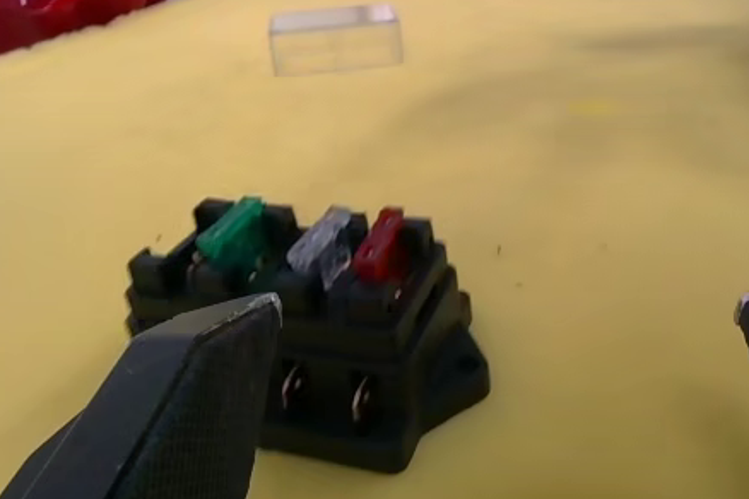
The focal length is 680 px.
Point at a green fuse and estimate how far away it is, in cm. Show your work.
Pixel: (231, 231)
Edge pixels: (222, 218), (262, 258)
Span in pixels = sqrt((262 - 222)**2 + (258 - 218)**2) = 57 px
Actual span ~ 1.2 cm
Distance from the camera = focal length * actual span / span in pixels = 680 * 1.2 / 57 = 14.3 cm
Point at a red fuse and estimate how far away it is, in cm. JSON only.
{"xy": [380, 245], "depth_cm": 13.0}
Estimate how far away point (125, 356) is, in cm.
7.3
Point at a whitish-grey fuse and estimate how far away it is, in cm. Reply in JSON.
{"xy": [322, 241], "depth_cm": 13.4}
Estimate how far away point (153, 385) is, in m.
0.07
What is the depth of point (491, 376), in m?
0.15
